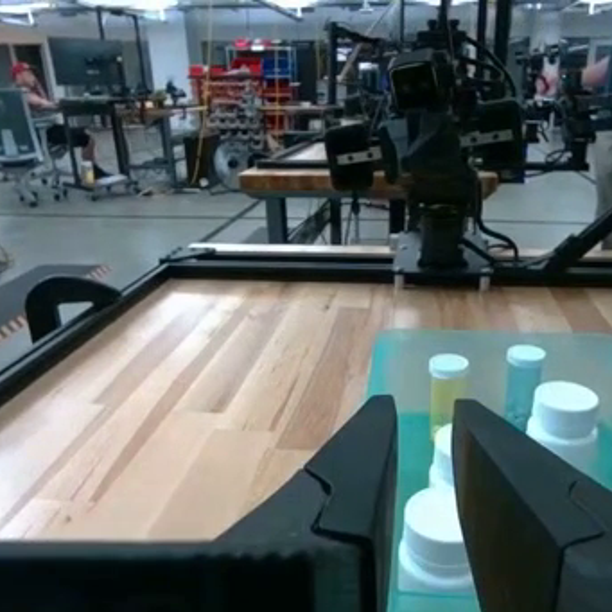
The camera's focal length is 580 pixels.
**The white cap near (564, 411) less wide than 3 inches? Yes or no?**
Yes

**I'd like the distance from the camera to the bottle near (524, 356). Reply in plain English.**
The distance from the camera to the bottle near (524, 356) comes out to 16.4 inches.

